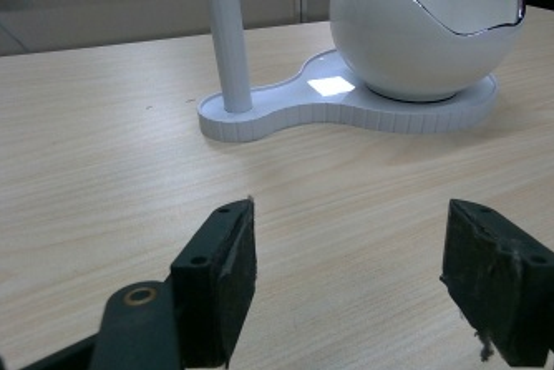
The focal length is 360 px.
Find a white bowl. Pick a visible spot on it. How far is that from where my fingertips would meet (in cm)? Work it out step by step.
Where the fingertips would meet: pixel (352, 223), depth: about 11.4 cm
White bowl: pixel (420, 47), depth: about 21.9 cm
Ahead = object depth - fingertip depth = 21.9 - 11.4 = 10.5 cm
Right of the fingertips: about 5.1 cm
Down from the fingertips: about -10.0 cm
Straight-line distance = sqrt(ahead^2 + right^2 + down^2) = sqrt(10.5^2 + 5.1^2 + (-10.0)^2) = 15.4 cm
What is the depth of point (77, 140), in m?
0.24
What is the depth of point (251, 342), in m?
0.13
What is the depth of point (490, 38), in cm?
22.0
